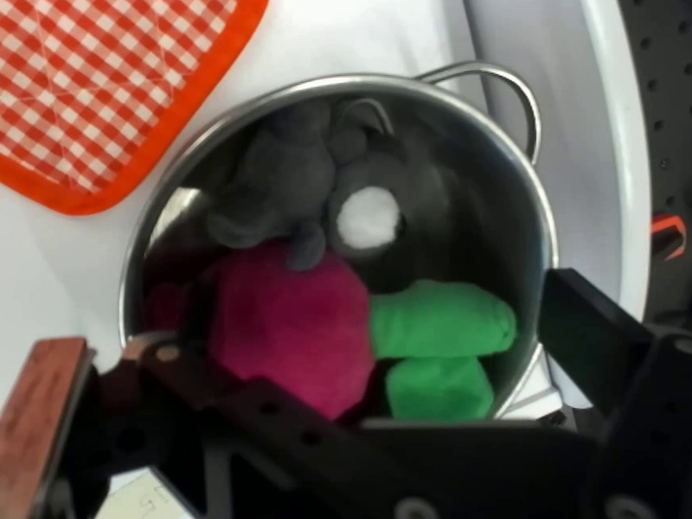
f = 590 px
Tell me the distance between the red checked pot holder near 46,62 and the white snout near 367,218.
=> Looks like 0.110 m.
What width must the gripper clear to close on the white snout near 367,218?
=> It measures about 0.020 m.
